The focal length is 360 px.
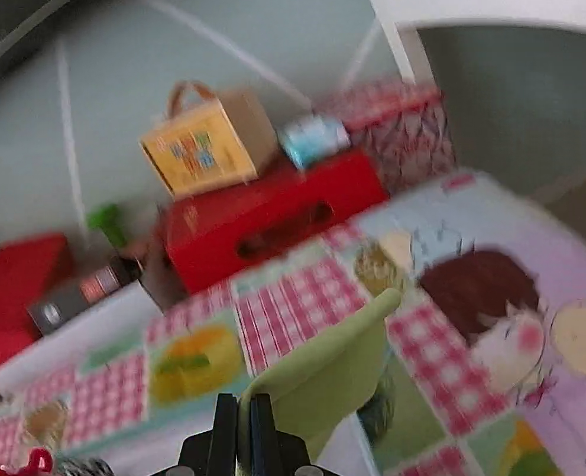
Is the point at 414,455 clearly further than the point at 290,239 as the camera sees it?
No

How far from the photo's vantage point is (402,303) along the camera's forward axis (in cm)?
31.1

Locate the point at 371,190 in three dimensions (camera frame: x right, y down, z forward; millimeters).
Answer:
(117, -74, 536)

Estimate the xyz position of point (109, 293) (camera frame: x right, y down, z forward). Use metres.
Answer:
(-0.266, 0.075, 0.478)

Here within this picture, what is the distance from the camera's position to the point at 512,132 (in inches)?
32.80

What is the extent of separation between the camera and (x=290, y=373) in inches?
4.66

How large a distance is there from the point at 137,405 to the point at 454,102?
0.873m

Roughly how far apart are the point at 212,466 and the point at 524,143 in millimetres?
1091

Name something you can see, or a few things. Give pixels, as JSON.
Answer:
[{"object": "green cloth", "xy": [327, 382]}]

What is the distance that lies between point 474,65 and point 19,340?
3.665ft

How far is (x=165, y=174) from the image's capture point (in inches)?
25.00

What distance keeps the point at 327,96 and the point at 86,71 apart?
1.605ft

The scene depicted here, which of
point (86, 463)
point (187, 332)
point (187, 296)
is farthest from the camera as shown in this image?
point (187, 296)

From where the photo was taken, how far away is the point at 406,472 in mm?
187

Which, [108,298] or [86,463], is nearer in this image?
[86,463]

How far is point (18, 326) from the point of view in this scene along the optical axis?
1.467ft

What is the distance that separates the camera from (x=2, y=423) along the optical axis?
1.218ft

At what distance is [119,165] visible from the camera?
2.251ft
